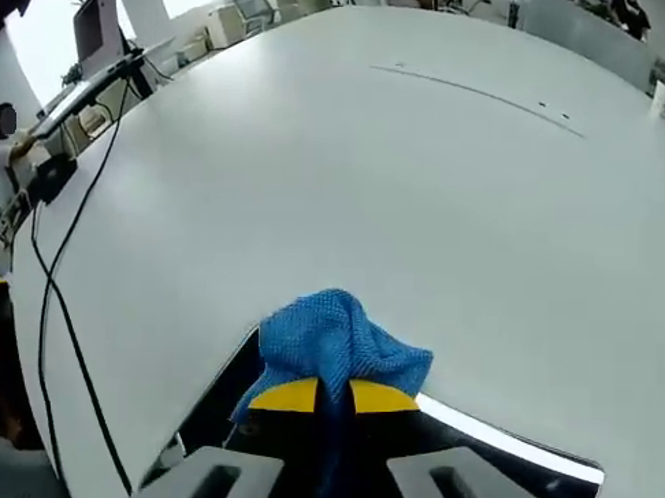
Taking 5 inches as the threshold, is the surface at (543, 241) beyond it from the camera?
yes

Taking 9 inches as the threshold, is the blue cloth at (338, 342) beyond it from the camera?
no

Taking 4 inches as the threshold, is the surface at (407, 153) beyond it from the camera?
yes

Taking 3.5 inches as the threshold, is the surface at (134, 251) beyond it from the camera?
yes

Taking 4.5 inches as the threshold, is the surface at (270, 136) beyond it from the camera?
yes

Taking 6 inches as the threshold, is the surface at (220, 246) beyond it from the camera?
yes

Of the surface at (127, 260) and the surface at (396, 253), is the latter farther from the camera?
no

